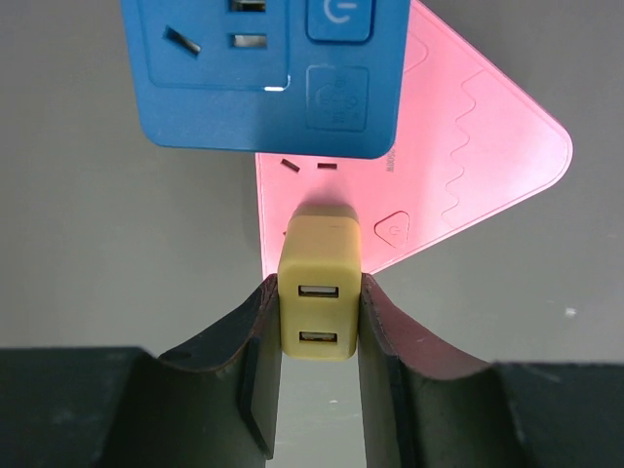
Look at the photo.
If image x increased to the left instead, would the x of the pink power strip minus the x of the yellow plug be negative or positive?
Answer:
Negative.
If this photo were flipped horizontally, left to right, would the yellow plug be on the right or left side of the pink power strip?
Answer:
Right.
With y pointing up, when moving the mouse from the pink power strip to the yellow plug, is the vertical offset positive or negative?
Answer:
Negative.
